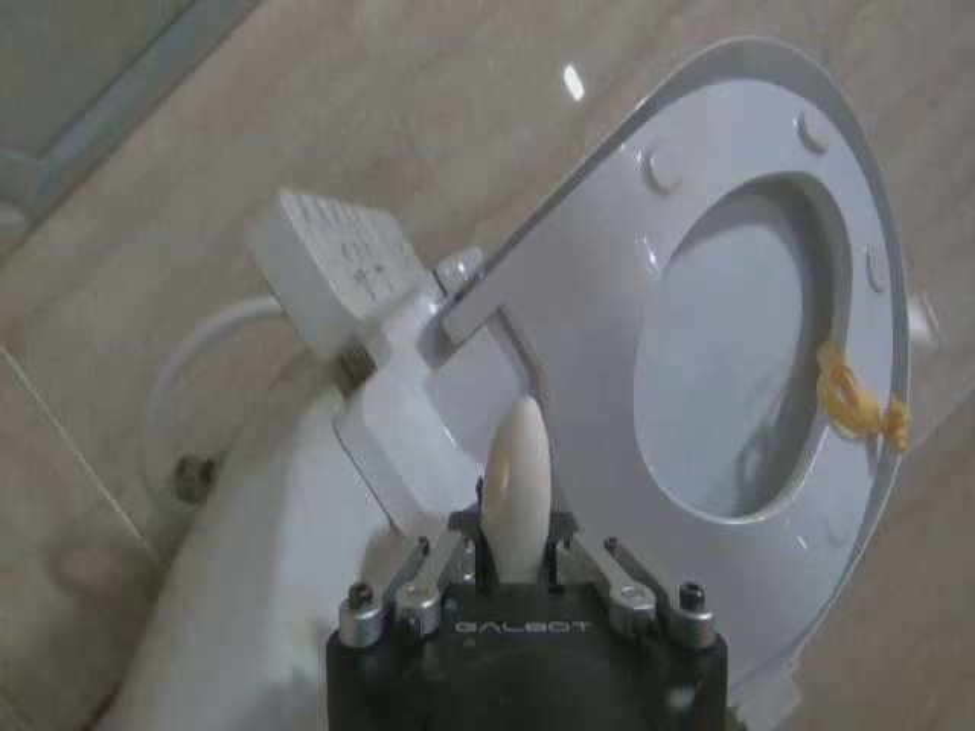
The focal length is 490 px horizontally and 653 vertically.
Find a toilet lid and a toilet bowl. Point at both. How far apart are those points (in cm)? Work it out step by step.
Toilet lid: at (739, 242), depth ≈ 50.2 cm
Toilet bowl: at (678, 460), depth ≈ 48.4 cm
Difference in the image plane ≈ 17.9 cm
Depth difference = 50.2 − 48.4 = 1.8 cm
Distance = √(difference in the image plane² + depth difference²) = √(17.9² + 1.8²) = 18.0 cm
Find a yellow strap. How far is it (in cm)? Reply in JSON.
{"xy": [847, 402], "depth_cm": 46.8}
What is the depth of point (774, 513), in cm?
42.9
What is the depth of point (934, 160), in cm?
80.4
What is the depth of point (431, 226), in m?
0.67
